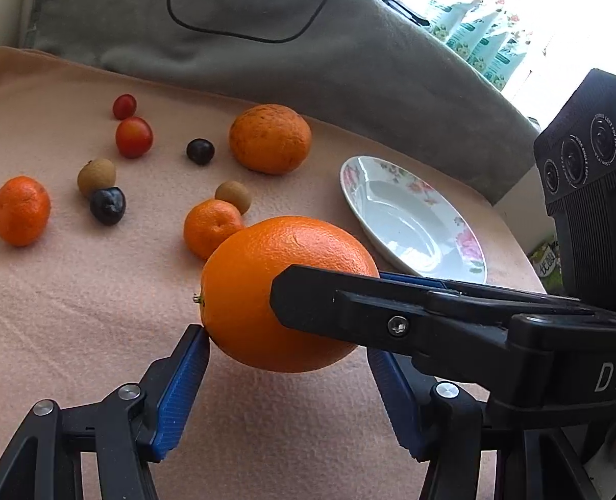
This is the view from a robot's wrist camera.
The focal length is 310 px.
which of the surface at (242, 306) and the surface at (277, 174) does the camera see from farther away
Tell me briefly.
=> The surface at (277, 174) is further away.
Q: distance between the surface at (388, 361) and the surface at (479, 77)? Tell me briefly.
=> Close to 44.9 cm.
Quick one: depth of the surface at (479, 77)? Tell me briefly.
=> I'd estimate 35.7 cm.
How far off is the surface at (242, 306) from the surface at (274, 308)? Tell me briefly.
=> The distance is about 1.5 cm.
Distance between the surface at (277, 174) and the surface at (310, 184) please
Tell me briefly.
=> Roughly 3.4 cm.
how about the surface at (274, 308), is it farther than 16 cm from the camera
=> No
